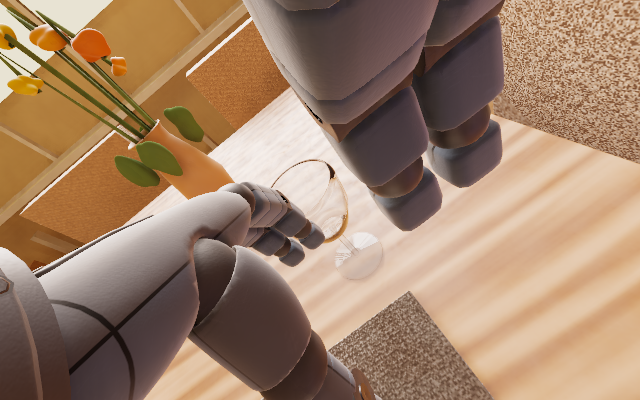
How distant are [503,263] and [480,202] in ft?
0.27

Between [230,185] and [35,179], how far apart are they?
122.46 inches

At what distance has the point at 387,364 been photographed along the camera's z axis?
0.27 metres

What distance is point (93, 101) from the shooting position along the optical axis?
0.46 metres

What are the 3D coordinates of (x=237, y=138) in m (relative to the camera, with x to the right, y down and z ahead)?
(-0.274, -0.204, 0.868)

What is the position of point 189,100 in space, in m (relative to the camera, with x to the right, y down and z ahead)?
(-1.199, -0.914, 2.400)

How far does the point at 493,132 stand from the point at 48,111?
120.92 inches

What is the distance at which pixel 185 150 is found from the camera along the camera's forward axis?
1.750 ft

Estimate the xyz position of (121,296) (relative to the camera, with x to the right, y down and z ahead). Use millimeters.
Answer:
(-35, 17, 46)

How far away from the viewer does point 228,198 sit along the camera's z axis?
97 millimetres

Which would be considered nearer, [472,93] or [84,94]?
[472,93]

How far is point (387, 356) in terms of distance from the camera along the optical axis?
0.27m

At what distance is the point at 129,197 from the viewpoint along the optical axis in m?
1.17

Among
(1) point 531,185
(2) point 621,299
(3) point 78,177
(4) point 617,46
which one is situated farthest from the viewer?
(3) point 78,177

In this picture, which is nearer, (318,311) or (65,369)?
(65,369)

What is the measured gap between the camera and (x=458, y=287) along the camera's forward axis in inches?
11.04

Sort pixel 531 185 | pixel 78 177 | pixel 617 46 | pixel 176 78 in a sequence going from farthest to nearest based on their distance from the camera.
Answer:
pixel 176 78 → pixel 78 177 → pixel 617 46 → pixel 531 185

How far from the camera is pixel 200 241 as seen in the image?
0.235 ft

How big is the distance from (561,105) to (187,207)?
26.82 inches

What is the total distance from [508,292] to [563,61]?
1.452 ft

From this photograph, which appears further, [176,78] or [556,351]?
[176,78]

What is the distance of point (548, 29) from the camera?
43.2 centimetres

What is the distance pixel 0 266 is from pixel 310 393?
0.240ft
